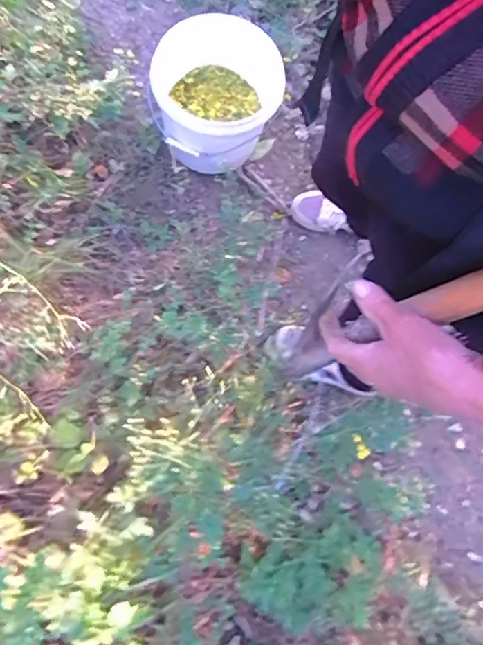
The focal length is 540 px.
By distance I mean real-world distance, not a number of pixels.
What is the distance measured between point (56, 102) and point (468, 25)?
0.924 metres

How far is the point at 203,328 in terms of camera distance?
3.593 ft

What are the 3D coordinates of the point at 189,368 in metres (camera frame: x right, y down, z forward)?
(-0.101, 0.079, 1.067)

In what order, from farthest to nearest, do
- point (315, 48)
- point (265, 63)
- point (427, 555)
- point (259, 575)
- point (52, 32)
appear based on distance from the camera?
point (315, 48)
point (427, 555)
point (265, 63)
point (52, 32)
point (259, 575)

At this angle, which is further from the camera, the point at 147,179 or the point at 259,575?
the point at 147,179

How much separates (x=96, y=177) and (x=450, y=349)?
1032 millimetres

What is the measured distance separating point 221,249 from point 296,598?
644mm

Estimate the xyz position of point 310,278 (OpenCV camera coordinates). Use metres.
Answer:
(0.166, -0.115, 1.293)

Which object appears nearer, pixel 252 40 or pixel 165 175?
pixel 252 40

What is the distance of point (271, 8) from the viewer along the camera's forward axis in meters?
1.236

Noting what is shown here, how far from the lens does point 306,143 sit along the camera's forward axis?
1.331m

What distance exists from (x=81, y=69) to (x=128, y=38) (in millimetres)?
171

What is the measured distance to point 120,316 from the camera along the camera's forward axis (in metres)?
0.977

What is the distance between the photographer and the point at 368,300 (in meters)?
0.415

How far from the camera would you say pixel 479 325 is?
16.02 inches

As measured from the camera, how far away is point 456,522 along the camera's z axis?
1.215 metres

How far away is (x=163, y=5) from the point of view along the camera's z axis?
130.7cm

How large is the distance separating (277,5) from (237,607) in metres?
1.281

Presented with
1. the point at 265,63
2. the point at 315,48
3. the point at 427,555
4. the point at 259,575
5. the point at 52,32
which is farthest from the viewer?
the point at 315,48

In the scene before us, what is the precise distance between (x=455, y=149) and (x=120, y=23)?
1304 millimetres

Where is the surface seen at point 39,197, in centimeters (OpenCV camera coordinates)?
(-39.6, -24.9, 102.8)

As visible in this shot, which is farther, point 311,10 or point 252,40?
point 311,10

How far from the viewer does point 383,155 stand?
0.353 meters
